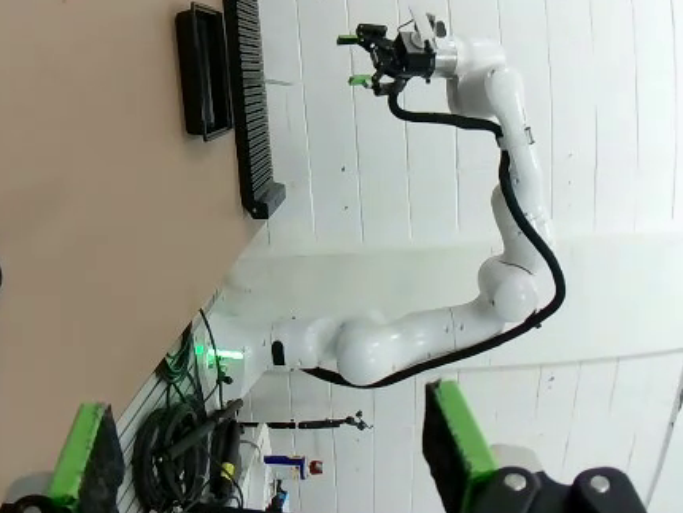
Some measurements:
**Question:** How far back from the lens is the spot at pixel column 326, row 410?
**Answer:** approximately 2506 mm

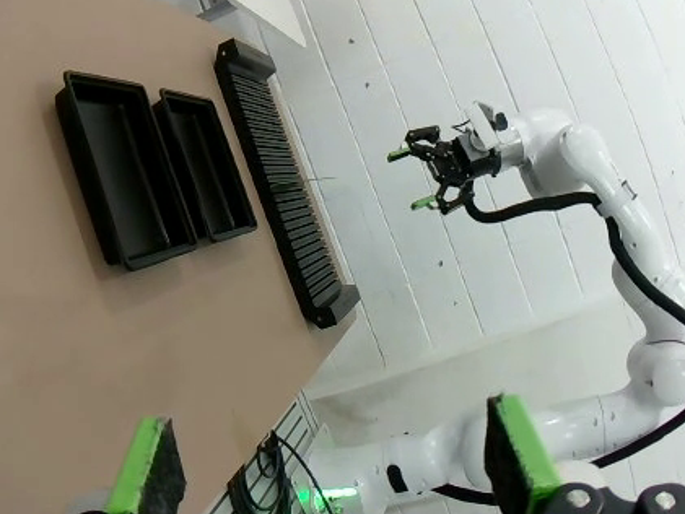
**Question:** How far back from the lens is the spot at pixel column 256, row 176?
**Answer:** approximately 895 mm

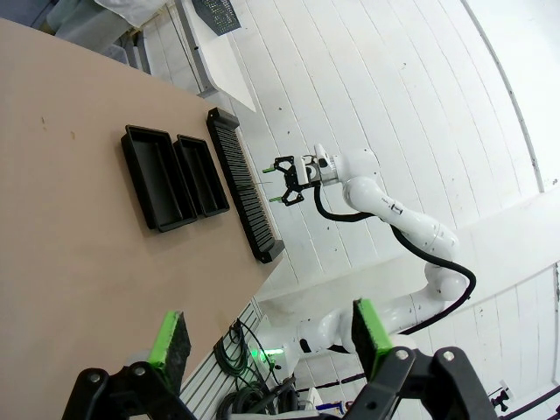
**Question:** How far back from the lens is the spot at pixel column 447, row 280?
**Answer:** approximately 825 mm

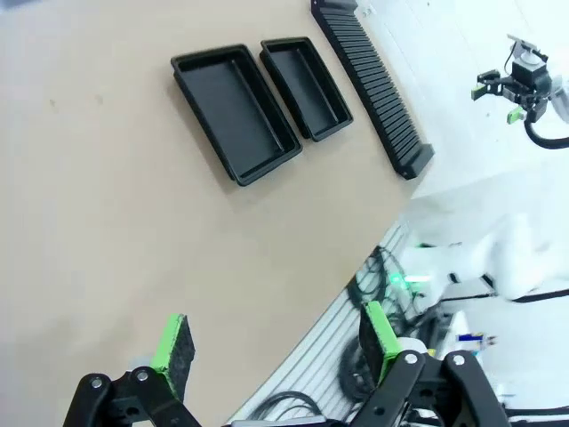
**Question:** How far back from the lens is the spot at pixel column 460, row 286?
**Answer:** approximately 2045 mm

